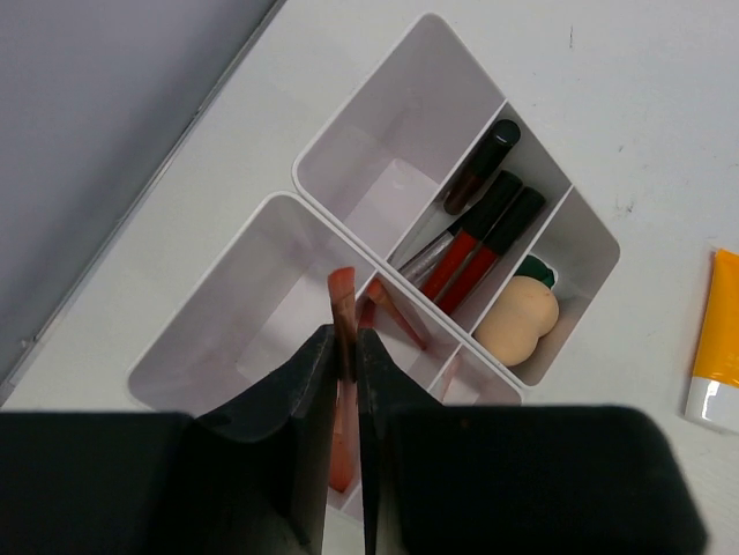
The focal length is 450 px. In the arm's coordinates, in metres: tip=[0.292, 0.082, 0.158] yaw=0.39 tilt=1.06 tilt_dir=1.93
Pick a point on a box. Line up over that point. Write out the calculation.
Box: pixel (358, 101)
Spot straight below the gripper: (348, 335)
Offset right in the picture ≈ 0.004 m
Offset up in the picture ≈ 0.094 m
Picture right, in the arm's axes = (cos(yaw), sin(yaw)) = (cos(0.39), sin(0.39)) = (0.925, 0.380)
Picture up, in the arm's axes = (-sin(yaw), cos(yaw)) = (-0.380, 0.925)
Move = offset right × picture right + offset up × picture up = 0.004 × (0.925, 0.380) + 0.094 × (-0.380, 0.925) = (-0.032, 0.088) m
New position = tip + move = (0.292, 0.082) + (-0.032, 0.088) = (0.260, 0.170) m
Distance to move = √((-0.032)² + 0.088²) = 0.094 m
Lined up before moving (within 0.02 m)? 0.094 ≥ 0.02, so no
